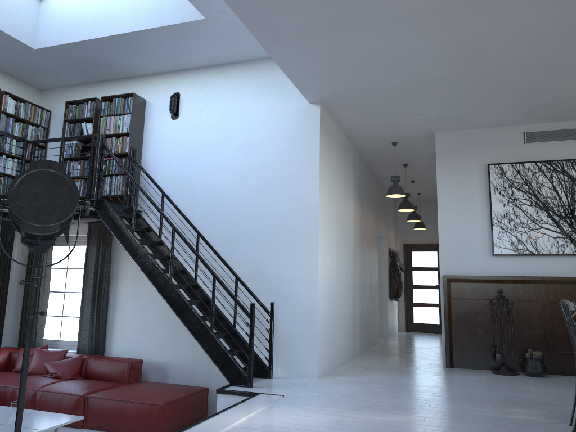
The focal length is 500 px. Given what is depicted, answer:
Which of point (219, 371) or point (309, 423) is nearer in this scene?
point (309, 423)

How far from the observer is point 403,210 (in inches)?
364

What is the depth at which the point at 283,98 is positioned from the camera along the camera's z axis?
6.46 m

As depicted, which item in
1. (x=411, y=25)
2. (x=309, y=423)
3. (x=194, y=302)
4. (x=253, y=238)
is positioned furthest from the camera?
(x=253, y=238)

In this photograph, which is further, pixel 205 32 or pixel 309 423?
pixel 205 32

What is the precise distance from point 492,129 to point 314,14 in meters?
3.91

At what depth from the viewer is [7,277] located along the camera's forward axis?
23.1 ft

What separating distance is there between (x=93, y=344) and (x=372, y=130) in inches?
193

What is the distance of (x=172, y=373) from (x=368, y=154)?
4743 mm

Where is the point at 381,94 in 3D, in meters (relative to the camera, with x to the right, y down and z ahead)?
(1.12, -1.22, 5.98)

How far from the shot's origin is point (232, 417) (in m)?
3.83

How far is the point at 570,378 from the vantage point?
604cm

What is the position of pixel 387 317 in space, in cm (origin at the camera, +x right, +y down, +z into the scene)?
(216, 265, 1086)

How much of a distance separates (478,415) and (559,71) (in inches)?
141

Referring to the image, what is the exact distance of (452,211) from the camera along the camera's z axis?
705cm

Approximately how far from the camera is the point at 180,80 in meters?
7.05

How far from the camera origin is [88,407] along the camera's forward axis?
5.31 meters

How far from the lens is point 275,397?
455cm

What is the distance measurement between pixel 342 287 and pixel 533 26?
4.04 meters

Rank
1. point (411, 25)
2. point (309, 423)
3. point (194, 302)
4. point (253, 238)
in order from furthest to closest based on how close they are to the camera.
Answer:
point (253, 238), point (194, 302), point (411, 25), point (309, 423)

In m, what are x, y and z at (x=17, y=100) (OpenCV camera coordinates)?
(-3.96, -1.40, 7.30)

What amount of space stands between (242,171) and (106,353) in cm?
304
